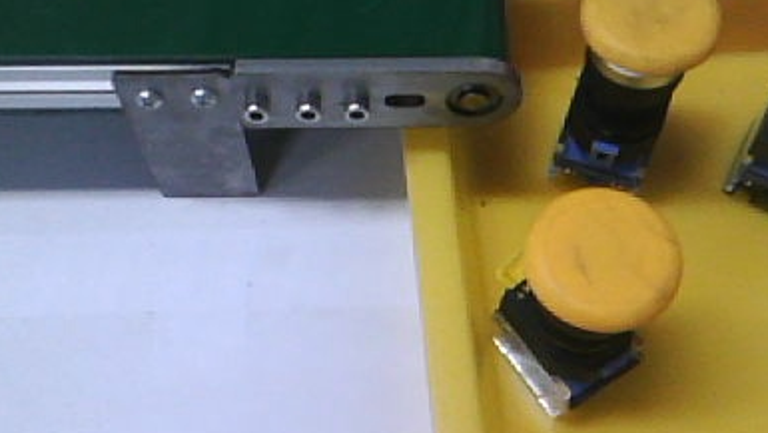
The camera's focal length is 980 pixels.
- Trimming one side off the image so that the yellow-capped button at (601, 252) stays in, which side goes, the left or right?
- Left
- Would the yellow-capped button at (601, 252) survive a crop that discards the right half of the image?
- No
